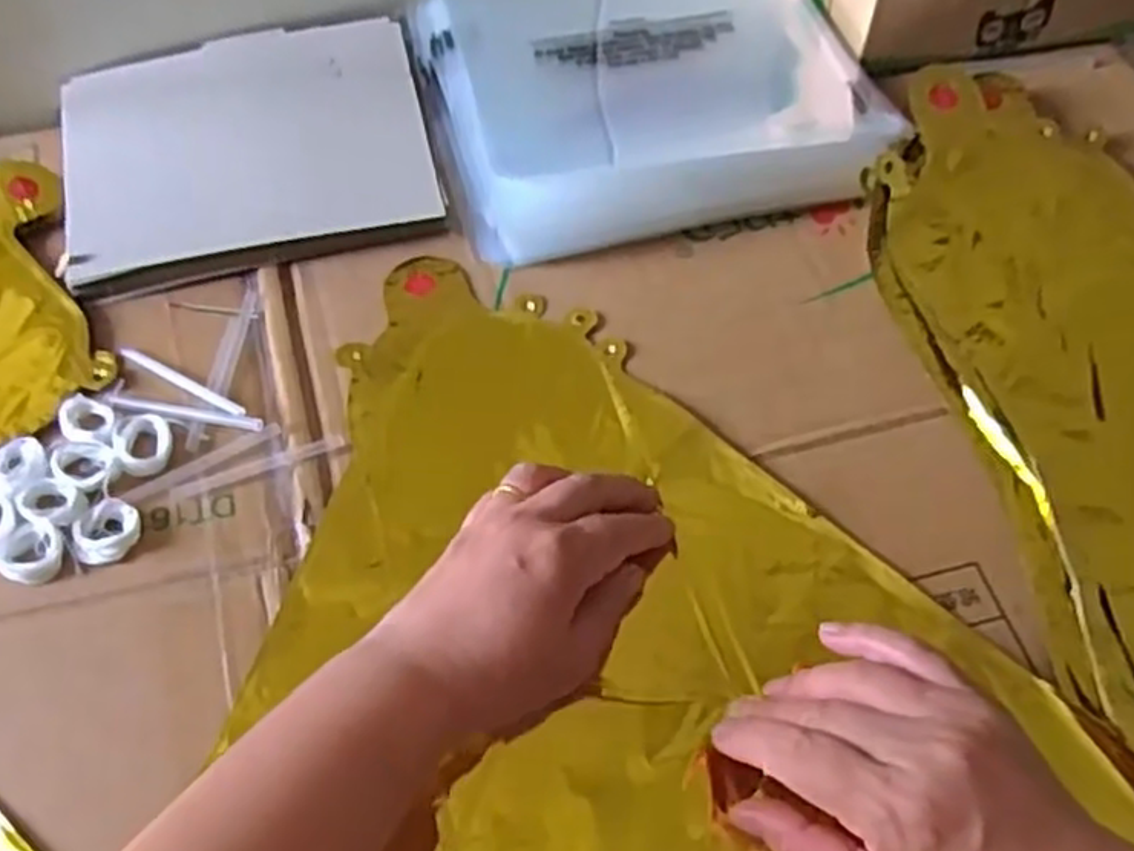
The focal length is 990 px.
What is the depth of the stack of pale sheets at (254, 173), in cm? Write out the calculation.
Endpoints: (63, 195), (425, 118)
Real size ≈ 20.1 cm
Apparent size = √((425 − 63)² + (195 − 118)²) = 370 px
Depth = focal length × real size ÷ apparent size = 990 × 20.1 ÷ 370 = 53.8 cm
